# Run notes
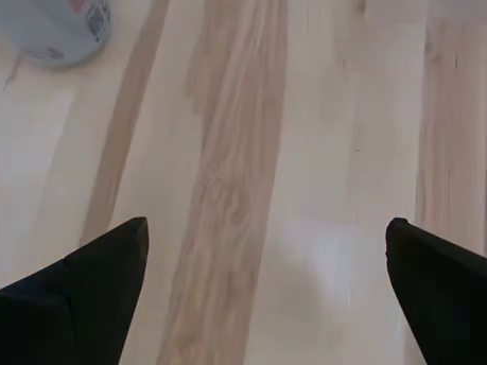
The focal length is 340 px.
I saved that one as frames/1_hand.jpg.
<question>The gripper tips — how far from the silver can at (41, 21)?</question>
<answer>The distance separating the silver can at (41, 21) from the fingertips is 16.3 centimetres.</answer>
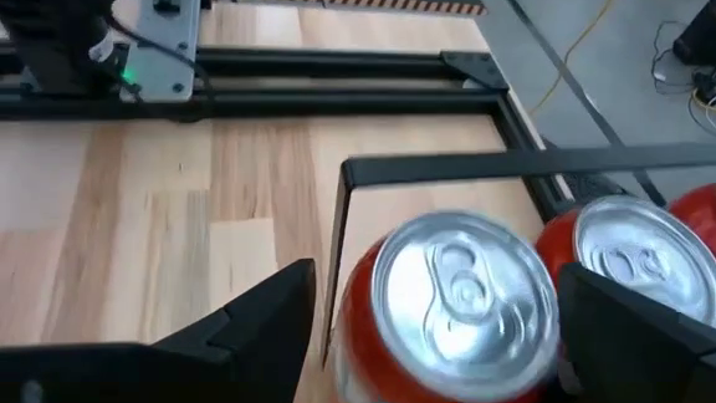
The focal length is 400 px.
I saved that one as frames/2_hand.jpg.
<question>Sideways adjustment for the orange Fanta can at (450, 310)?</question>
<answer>Compared with the fingertips, the orange Fanta can at (450, 310) sits off to the side by 0.2 centimetres right.</answer>
